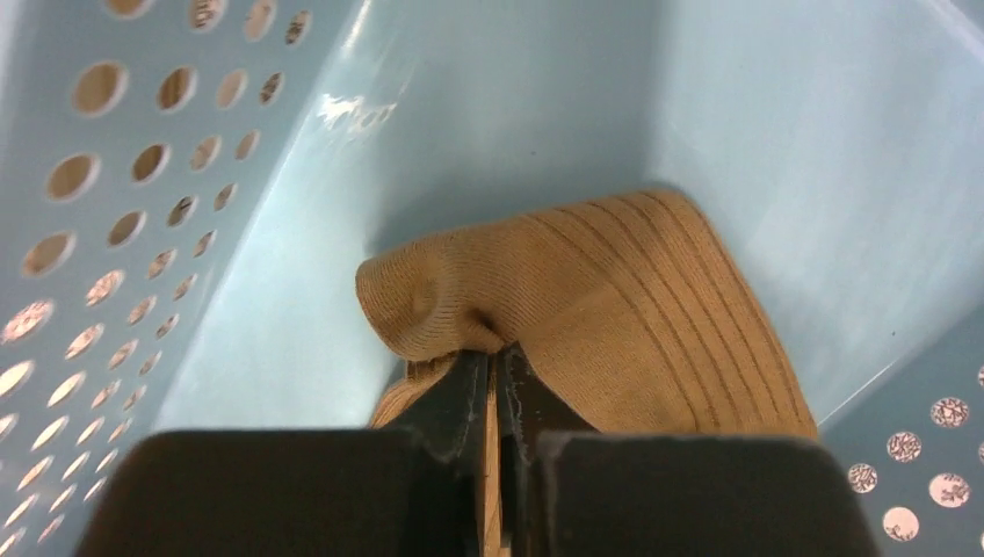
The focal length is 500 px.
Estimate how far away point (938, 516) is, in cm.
12.8
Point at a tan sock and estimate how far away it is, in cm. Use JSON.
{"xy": [650, 313], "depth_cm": 13.8}
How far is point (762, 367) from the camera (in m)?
0.14
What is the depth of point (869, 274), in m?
0.14
